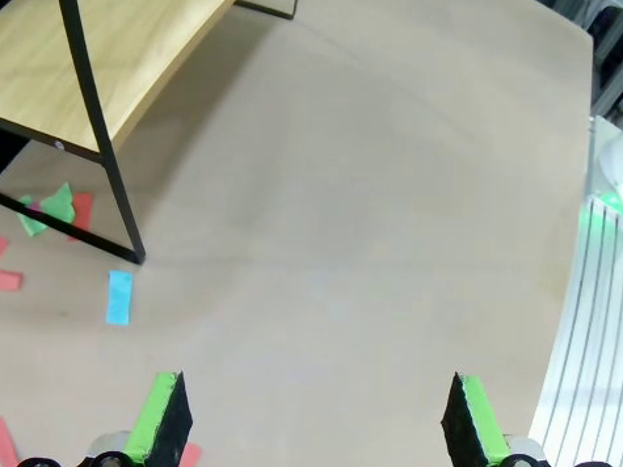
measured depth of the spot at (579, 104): 647 millimeters.
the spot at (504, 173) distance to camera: 540 millimeters.
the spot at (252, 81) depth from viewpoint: 545 millimeters.
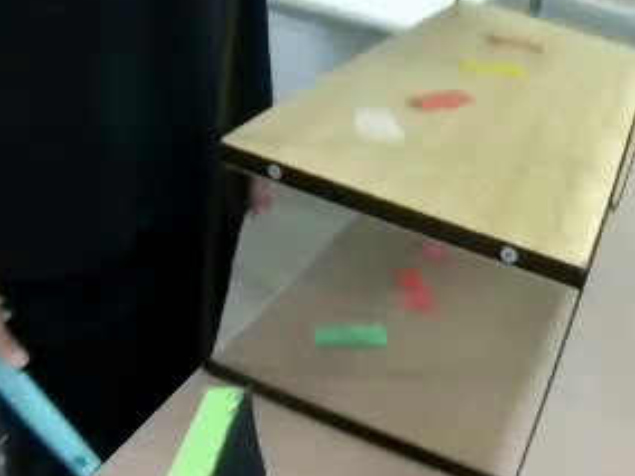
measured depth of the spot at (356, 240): 661 millimeters.
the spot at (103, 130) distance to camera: 638 millimeters.
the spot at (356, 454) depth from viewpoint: 466 millimeters.
